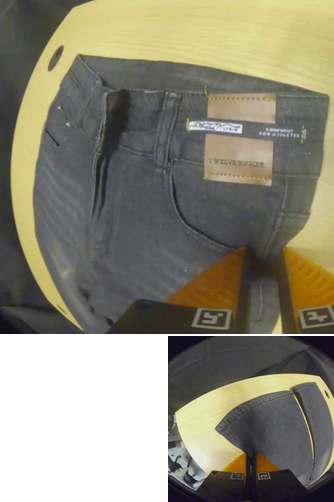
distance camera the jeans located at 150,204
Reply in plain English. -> Estimated at 16.8 centimeters.
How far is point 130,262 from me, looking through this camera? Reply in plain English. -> That's 19.1 centimeters.
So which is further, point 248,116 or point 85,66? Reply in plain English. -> The more distant is point 85,66.
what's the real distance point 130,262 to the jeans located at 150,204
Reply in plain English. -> That's roughly 7.4 centimeters.
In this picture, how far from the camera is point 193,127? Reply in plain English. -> It's about 14.1 centimeters away.
